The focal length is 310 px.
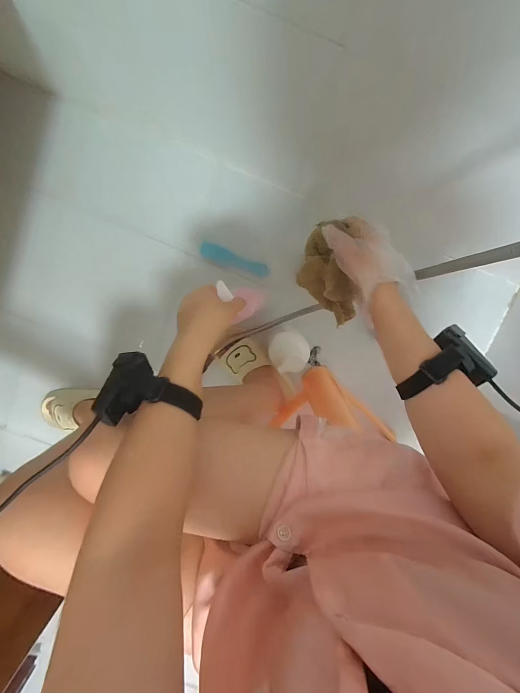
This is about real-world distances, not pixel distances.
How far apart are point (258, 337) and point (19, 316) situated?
1.963 feet

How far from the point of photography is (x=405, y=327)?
369 mm

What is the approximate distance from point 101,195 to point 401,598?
0.89 metres

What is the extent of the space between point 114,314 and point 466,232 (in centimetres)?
80.2

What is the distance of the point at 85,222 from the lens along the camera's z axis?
756 millimetres

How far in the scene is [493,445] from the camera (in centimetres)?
29.2

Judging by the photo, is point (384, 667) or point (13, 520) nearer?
point (384, 667)

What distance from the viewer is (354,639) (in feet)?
0.56

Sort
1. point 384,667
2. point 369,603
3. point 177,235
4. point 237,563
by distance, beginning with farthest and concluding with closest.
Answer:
1. point 177,235
2. point 237,563
3. point 369,603
4. point 384,667

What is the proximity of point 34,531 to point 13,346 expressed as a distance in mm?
571

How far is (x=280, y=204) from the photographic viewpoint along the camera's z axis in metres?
0.73

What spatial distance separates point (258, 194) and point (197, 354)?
51.9 centimetres

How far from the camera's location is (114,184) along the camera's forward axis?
0.73 m

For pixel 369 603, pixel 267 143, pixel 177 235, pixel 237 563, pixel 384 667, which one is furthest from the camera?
pixel 177 235

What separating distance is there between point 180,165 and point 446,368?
0.69 meters

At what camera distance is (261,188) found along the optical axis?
2.334ft

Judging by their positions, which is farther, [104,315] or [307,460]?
[104,315]

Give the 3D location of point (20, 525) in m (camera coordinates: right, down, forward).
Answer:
(-0.280, 0.209, 0.363)

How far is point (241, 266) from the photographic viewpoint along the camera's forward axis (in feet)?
2.52

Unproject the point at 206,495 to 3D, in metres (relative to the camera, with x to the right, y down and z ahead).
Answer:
(-0.057, 0.158, 0.330)

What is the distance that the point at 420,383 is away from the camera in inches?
13.75

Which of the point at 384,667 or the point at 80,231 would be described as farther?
the point at 80,231

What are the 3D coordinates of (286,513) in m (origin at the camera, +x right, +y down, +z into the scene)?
(0.027, 0.171, 0.318)
